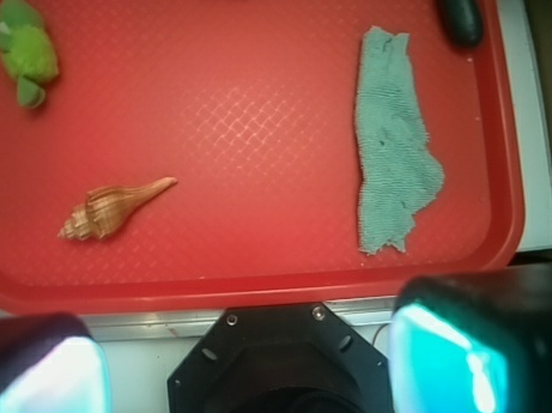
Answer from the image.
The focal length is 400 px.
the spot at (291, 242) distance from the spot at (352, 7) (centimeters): 19
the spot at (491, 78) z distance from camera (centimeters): 30
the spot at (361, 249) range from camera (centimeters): 30
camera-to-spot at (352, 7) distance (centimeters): 31
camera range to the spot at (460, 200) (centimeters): 31
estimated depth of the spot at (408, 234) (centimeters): 30
